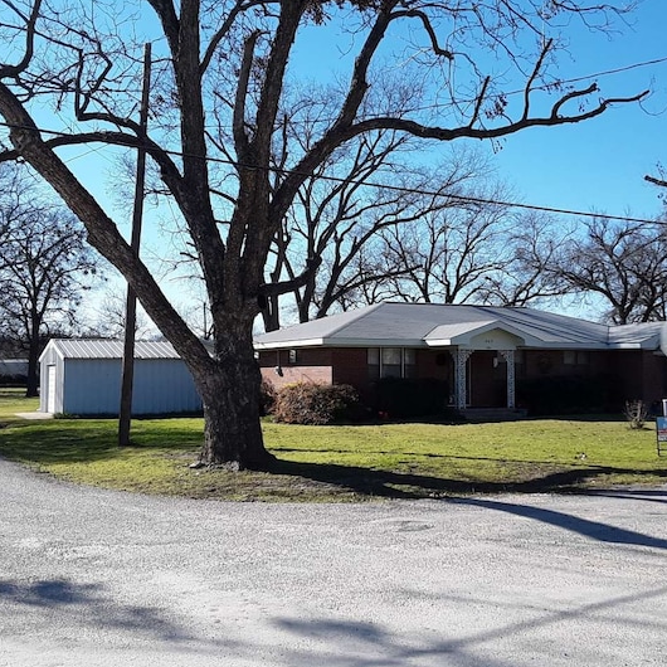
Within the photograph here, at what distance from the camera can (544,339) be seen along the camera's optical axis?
31211 millimetres

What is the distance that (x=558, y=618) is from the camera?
5.99 m

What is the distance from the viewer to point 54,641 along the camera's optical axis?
5.67m

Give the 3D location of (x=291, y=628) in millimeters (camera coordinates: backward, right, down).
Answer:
(-5866, -286, 2004)

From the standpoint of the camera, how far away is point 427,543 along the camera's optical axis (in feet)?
28.5

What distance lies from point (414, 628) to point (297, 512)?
4999mm

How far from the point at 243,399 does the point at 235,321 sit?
1307 millimetres

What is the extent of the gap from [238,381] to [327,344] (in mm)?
13359

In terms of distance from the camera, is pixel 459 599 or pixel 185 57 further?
pixel 185 57

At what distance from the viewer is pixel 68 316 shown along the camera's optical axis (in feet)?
218

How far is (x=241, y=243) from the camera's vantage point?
14.4 meters

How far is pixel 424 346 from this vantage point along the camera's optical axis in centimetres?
2928

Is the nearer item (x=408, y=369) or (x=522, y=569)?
(x=522, y=569)

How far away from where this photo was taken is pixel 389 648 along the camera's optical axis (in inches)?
212

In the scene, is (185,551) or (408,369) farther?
(408,369)

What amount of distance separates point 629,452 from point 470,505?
24.9 ft

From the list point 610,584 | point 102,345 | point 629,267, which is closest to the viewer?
point 610,584

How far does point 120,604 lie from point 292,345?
23522 millimetres

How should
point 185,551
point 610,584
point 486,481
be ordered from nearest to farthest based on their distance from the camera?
1. point 610,584
2. point 185,551
3. point 486,481

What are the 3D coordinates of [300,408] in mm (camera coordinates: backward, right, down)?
(-27449, -1058, 2381)

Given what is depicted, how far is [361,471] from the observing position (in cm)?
1435

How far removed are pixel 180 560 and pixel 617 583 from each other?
3854 mm

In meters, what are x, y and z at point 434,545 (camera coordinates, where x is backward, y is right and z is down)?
(-8.55, 1.01, 2.11)
